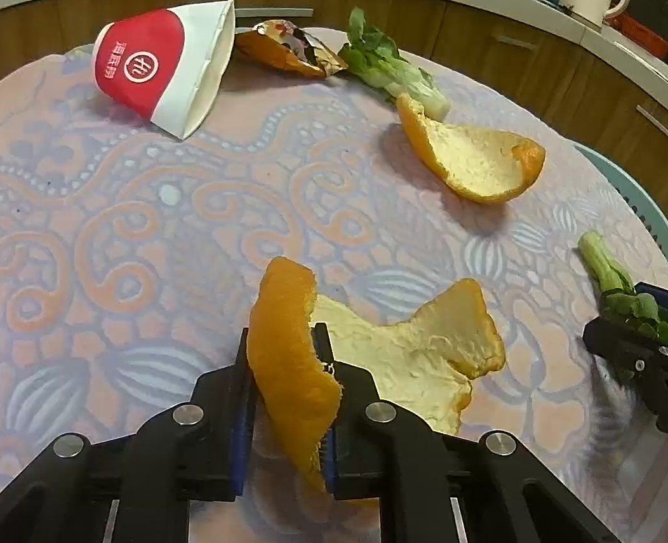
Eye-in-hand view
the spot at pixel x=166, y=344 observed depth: 12 cm
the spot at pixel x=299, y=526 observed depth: 10 cm
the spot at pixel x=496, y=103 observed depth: 33 cm
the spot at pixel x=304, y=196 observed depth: 18 cm
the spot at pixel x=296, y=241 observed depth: 17 cm
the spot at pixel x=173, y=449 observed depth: 6 cm
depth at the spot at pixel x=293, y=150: 20 cm
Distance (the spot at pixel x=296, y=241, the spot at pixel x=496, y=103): 28 cm
